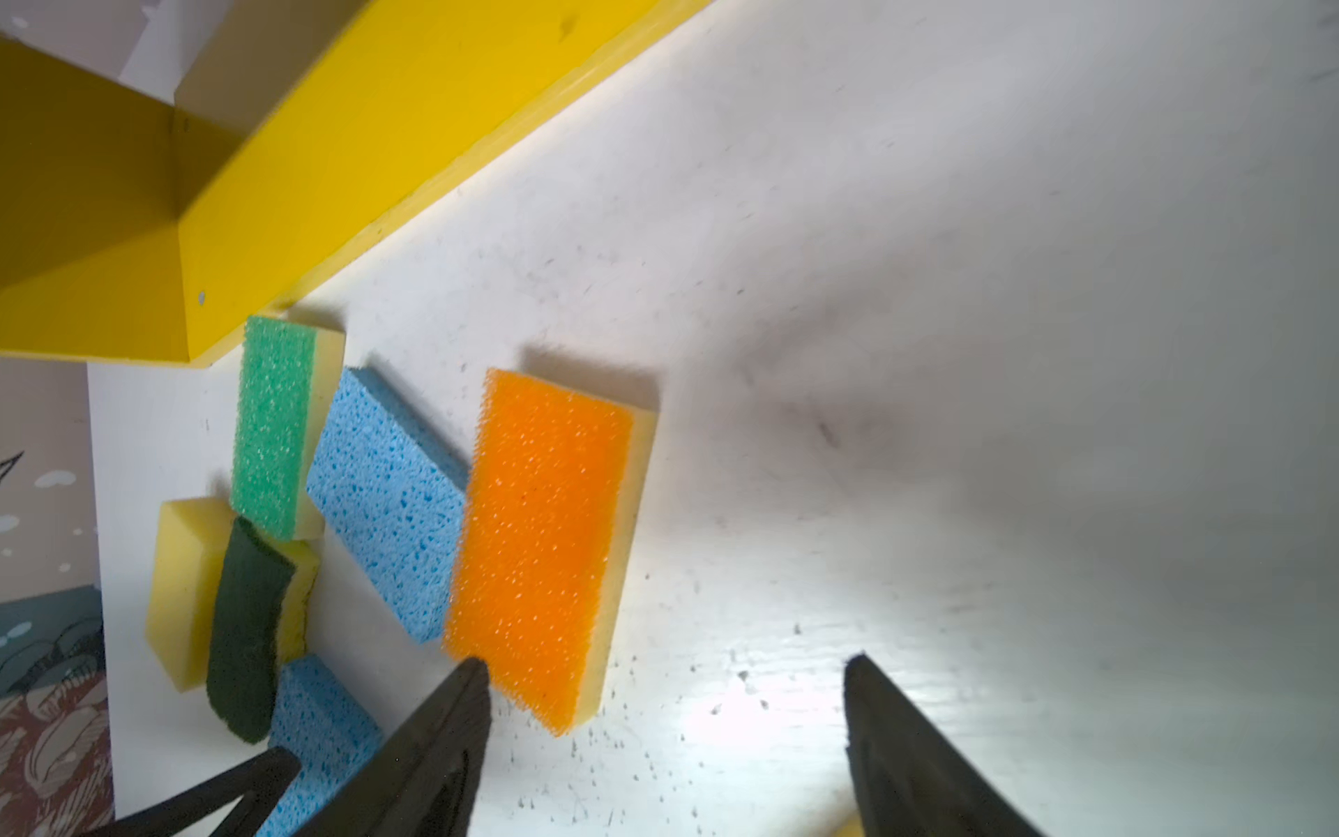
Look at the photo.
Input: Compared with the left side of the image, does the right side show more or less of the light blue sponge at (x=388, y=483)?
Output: Less.
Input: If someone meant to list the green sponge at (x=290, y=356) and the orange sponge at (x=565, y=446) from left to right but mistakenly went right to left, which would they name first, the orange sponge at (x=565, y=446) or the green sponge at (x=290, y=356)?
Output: The orange sponge.
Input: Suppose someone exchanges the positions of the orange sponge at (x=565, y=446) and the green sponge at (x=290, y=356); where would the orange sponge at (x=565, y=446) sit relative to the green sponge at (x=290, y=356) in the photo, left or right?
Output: Left.
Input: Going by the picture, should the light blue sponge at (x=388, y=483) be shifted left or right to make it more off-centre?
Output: Left.
